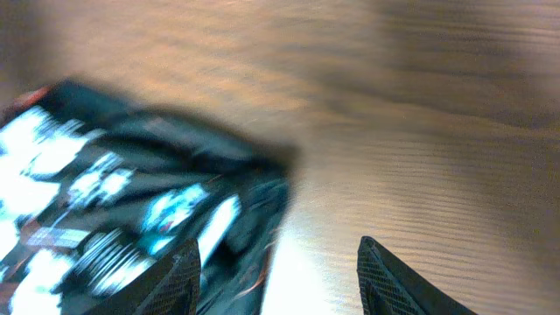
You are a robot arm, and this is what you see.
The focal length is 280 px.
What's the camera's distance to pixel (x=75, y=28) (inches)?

9 in

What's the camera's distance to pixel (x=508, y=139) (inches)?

8 in

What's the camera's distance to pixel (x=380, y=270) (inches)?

3 in

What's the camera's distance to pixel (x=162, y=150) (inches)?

9 in

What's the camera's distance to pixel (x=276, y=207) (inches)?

9 in

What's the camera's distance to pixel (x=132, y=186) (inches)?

9 in

